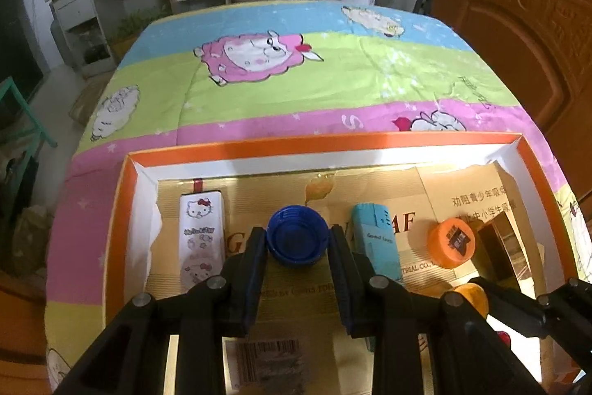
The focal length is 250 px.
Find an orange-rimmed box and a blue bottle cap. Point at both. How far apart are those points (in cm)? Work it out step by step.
Orange-rimmed box: pixel (325, 144), depth ≈ 14.1 cm
Blue bottle cap: pixel (297, 234), depth ≈ 12.4 cm
Gap in the image plane ≈ 4.9 cm
Depth gap = 14.1 - 12.4 = 1.7 cm
Distance = sqrt(gap in the image plane^2 + depth gap^2) = sqrt(4.9^2 + 1.7^2) = 5.2 cm
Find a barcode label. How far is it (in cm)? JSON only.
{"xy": [271, 356], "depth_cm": 9.7}
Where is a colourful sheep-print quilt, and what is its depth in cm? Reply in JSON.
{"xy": [293, 86], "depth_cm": 21.1}
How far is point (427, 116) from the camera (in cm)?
20.1
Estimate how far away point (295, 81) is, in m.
0.216
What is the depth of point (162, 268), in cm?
11.8
